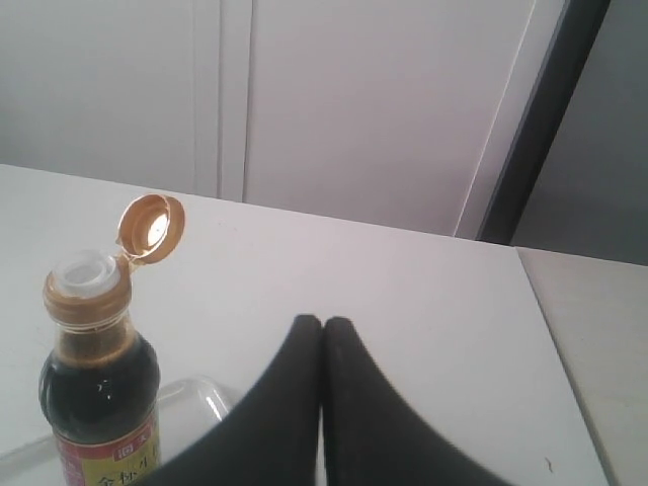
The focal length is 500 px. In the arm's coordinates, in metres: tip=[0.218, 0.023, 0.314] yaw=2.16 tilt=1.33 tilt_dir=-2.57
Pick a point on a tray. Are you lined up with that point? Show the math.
Tray: pixel (192, 404)
Where the gripper would land if lowered vertically: below the picture
Offset right in the picture ≈ -0.095 m
Offset up in the picture ≈ 0.213 m
Picture right, in the arm's axes = (cos(yaw), sin(yaw)) = (cos(2.16), sin(2.16)) = (-0.556, 0.831)
Picture up, in the arm's axes = (-sin(yaw), cos(yaw)) = (-0.831, -0.556)
Move = offset right × picture right + offset up × picture up = -0.095 × (-0.556, 0.831) + 0.213 × (-0.831, -0.556) = (-0.124, -0.197) m
Target = tip + move = (0.218, 0.023) + (-0.124, -0.197) = (0.094, -0.174) m
Distance to move = √((-0.124)² + (-0.197)²) = 0.233 m
Lined up (within 0.02 m)? 0.233 ≥ 0.02, so no
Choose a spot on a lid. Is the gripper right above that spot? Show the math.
Lid: pixel (152, 225)
Where the gripper would land if lowered vertically: below the picture
Offset right in the picture ≈ -0.088 m
Offset up in the picture ≈ 0.149 m
Picture right, in the arm's axes = (cos(yaw), sin(yaw)) = (cos(2.16), sin(2.16)) = (-0.556, 0.831)
Picture up, in the arm's axes = (-sin(yaw), cos(yaw)) = (-0.831, -0.556)
Move = offset right × picture right + offset up × picture up = -0.088 × (-0.556, 0.831) + 0.149 × (-0.831, -0.556) = (-0.075, -0.156) m
Target = tip + move = (0.218, 0.023) + (-0.075, -0.156) = (0.143, -0.133) m
Distance to move = √((-0.075)² + (-0.156)²) = 0.173 m
Lined up (within 0.02 m)? 0.173 ≥ 0.02, so no
